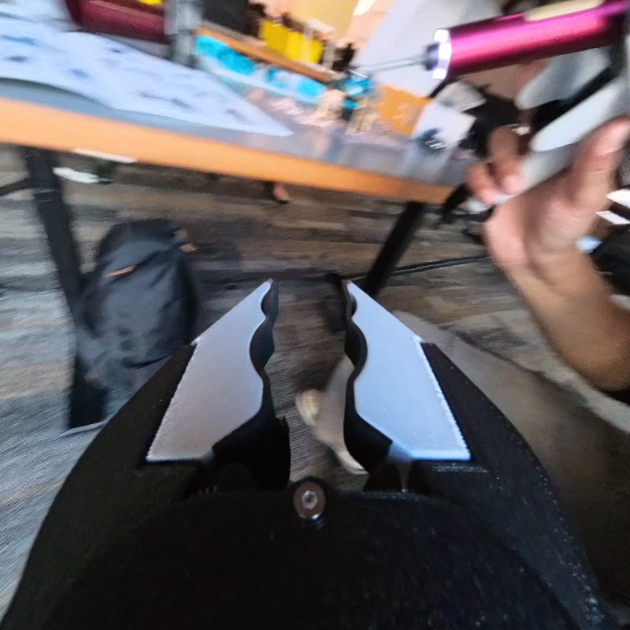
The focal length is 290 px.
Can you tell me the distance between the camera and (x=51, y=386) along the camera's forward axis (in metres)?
0.787

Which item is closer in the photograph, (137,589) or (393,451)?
(137,589)

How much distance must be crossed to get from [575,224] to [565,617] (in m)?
0.276

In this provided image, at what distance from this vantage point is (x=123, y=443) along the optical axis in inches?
2.55

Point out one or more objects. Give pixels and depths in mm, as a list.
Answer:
- wooden-edged table [191, 147]: 302 mm
- shoe [327, 415]: 633 mm
- dark backpack [135, 294]: 610 mm

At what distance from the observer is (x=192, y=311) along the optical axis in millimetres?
756

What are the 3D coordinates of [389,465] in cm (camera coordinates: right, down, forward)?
(1.6, 3.1, 6.1)

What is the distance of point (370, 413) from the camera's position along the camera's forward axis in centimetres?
7.2

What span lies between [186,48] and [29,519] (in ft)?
3.163

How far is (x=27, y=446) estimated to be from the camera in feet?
2.245

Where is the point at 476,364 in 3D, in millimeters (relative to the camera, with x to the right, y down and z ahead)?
(224, 68, 405)

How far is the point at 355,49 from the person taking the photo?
4.191 m

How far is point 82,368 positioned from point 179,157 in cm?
78.5

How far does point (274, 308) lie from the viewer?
0.121 m

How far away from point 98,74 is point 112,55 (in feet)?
0.445

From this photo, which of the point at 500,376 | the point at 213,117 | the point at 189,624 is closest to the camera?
the point at 189,624

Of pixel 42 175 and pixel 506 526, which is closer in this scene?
pixel 506 526

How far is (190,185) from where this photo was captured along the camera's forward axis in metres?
1.821
